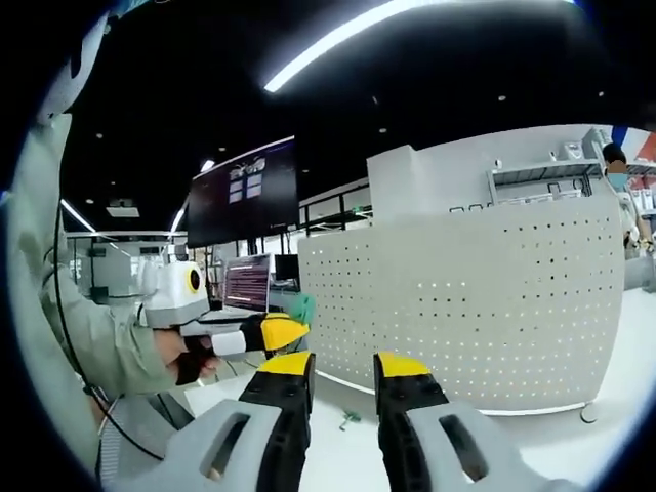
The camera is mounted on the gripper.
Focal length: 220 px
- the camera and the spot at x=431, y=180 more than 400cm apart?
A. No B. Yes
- A. No
